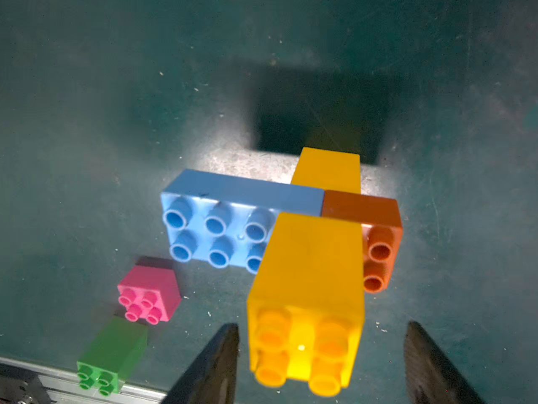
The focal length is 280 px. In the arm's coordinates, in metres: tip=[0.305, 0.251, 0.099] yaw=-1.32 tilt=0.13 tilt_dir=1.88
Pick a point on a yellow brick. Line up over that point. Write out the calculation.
Yellow brick: pixel (305, 299)
Where the gripper would land: (312, 343)
Error right in the picture: about -0.002 m
Error up in the picture: about 0.026 m
Picture right, in the arm's axes = (cos(yaw), sin(yaw)) = (cos(-1.32), sin(-1.32)) = (0.248, -0.969)
Picture up, in the arm's axes = (-sin(yaw), cos(yaw)) = (0.969, 0.248)
Move = error right * picture right + error up * picture up = -0.002 * (0.248, -0.969) + 0.026 * (0.969, 0.248) = (0.025, 0.008) m
Goal = tip + move = (0.305, 0.251) + (0.025, 0.008) = (0.330, 0.259) m
Length of the move = sqrt(0.025^2 + 0.008^2) = 0.026 m
Already lined up (within 0.02 m)? 0.026 >= 0.02, so no
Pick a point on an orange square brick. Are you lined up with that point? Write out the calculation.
Orange square brick: pixel (372, 211)
Where the gripper would land: (312, 343)
Error right in the picture: about 0.019 m
Error up in the picture: about 0.029 m
Picture right, in the arm's axes = (cos(yaw), sin(yaw)) = (cos(-1.32), sin(-1.32)) = (0.248, -0.969)
Picture up, in the arm's axes = (-sin(yaw), cos(yaw)) = (0.969, 0.248)
Move = error right * picture right + error up * picture up = 0.019 * (0.248, -0.969) + 0.029 * (0.969, 0.248) = (0.033, -0.011) m
Goal = tip + move = (0.305, 0.251) + (0.033, -0.011) = (0.338, 0.240) m
Length of the move = sqrt(0.033^2 + (-0.011)^2) = 0.035 m
Lined up (within 0.02 m)? 0.035 >= 0.02, so no
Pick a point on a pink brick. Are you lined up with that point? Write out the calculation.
Pink brick: pixel (147, 288)
Where the gripper would land: (312, 343)
Error right in the picture: about -0.128 m
Error up in the picture: about -0.067 m, after correcting for the viewing angle (in raw pixels, the point is above the landing spot)
Picture right, in the arm's axes = (cos(yaw), sin(yaw)) = (cos(-1.32), sin(-1.32)) = (0.248, -0.969)
Picture up, in the arm's axes = (-sin(yaw), cos(yaw)) = (0.969, 0.248)
Move = error right * picture right + error up * picture up = -0.128 * (0.248, -0.969) + (-0.067) * (0.969, 0.248) = (-0.097, 0.107) m
Goal = tip + move = (0.305, 0.251) + (-0.097, 0.107) = (0.208, 0.358) m
Length of the move = sqrt((-0.097)^2 + 0.107^2) = 0.144 m
Lined up (within 0.02 m)? 0.144 >= 0.02, so no
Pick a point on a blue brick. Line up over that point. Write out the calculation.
Blue brick: pixel (220, 211)
Where the gripper would land: (312, 343)
Error right in the picture: about -0.039 m
Error up in the picture: about 0.030 m
Picture right, in the arm's axes = (cos(yaw), sin(yaw)) = (cos(-1.32), sin(-1.32)) = (0.248, -0.969)
Picture up, in the arm's axes = (-sin(yaw), cos(yaw)) = (0.969, 0.248)
Move = error right * picture right + error up * picture up = -0.039 * (0.248, -0.969) + 0.030 * (0.969, 0.248) = (0.019, 0.045) m
Goal = tip + move = (0.305, 0.251) + (0.019, 0.045) = (0.324, 0.296) m
Length of the move = sqrt(0.019^2 + 0.045^2) = 0.049 m
Already lined up (within 0.02 m)? 0.049 >= 0.02, so no
